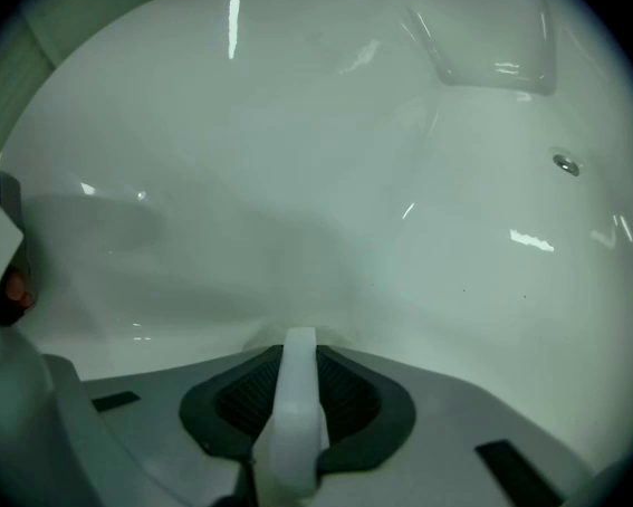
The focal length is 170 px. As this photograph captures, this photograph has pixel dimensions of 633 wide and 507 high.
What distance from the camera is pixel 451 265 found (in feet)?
0.702

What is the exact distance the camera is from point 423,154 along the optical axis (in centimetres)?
31.5

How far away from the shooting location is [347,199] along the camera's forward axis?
0.834ft

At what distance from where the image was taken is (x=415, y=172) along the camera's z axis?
11.88 inches

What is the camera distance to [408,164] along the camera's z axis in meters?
0.299

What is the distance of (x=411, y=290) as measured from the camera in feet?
0.730

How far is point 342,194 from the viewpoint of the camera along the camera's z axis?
252mm
